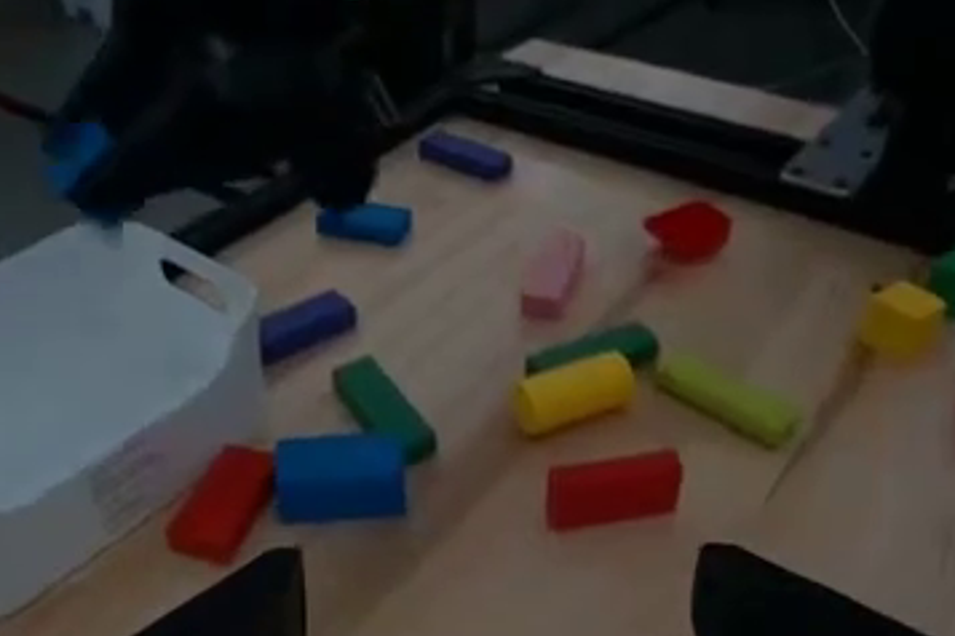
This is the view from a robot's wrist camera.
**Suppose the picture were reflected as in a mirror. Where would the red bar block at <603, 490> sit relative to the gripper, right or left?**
Left

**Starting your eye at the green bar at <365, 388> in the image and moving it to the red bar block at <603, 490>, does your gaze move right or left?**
Right

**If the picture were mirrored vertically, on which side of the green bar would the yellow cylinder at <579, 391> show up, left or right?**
Right

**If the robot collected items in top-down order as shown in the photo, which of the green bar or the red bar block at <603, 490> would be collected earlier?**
The green bar

